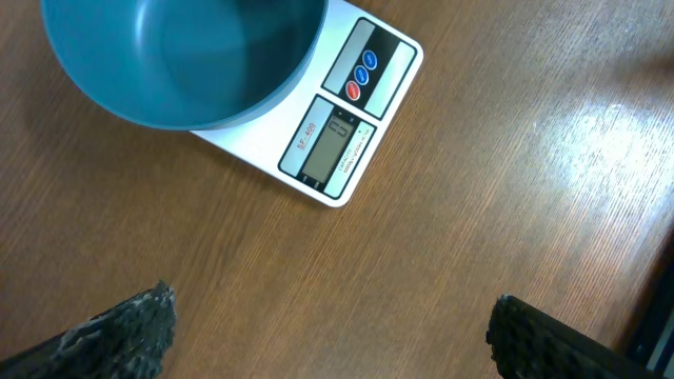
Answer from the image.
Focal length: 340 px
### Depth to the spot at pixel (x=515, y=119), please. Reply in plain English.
It's about 29.1 cm away.

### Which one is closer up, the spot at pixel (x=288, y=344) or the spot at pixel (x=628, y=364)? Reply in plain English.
Pretty sure it's the spot at pixel (x=628, y=364).

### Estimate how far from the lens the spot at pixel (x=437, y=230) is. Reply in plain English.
Around 28.6 cm.

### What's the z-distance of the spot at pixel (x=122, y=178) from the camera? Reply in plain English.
The camera is 29.3 cm from the spot at pixel (x=122, y=178).

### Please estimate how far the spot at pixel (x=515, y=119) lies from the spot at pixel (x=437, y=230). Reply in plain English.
Around 11.6 cm.

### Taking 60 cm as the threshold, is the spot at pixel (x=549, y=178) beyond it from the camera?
No

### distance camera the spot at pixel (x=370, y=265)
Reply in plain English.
It's roughly 28.4 cm from the lens.

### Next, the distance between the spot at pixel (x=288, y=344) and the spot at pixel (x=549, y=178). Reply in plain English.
My estimate is 25.9 cm.

